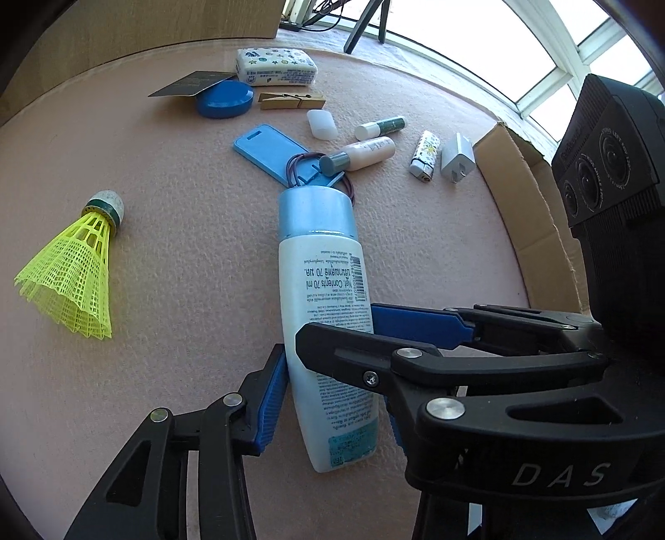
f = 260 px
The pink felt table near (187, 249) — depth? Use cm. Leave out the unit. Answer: 13.1
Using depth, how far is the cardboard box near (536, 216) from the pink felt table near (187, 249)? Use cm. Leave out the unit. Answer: 31.8
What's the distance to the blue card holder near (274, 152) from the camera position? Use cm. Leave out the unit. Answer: 16.6
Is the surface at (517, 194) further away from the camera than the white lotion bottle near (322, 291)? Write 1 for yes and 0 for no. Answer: 1
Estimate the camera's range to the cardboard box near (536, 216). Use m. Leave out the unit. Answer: 0.207
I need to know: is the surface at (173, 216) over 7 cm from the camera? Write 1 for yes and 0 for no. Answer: 1
